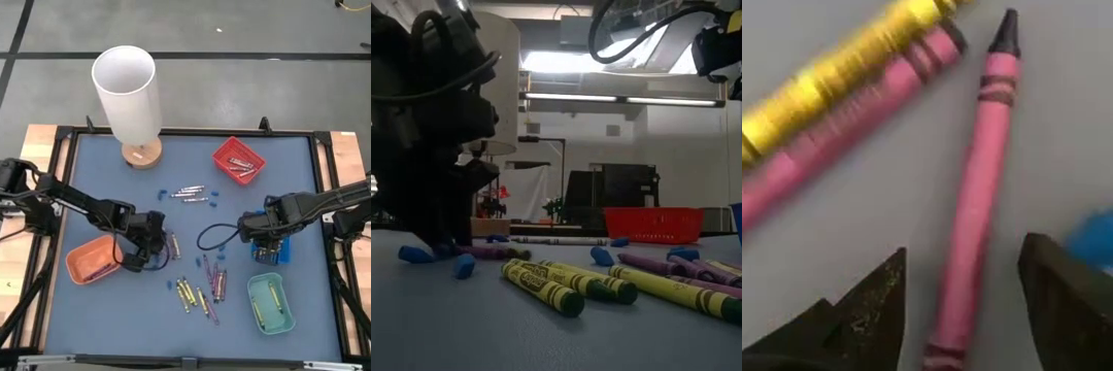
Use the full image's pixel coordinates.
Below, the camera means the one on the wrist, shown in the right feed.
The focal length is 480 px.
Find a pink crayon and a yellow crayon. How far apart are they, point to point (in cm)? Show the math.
Pink crayon: at (971, 205), depth ≈ 10.2 cm
Yellow crayon: at (830, 73), depth ≈ 10.7 cm
Gap in the image plane ≈ 4.3 cm
Depth gap = 10.7 - 10.2 = 0.5 cm
Distance = sqrt(gap in the image plane^2 + depth gap^2) = sqrt(4.3^2 + 0.5^2) = 4.3 cm
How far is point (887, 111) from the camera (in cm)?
10.9
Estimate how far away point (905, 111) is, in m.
0.110
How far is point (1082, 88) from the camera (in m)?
0.108
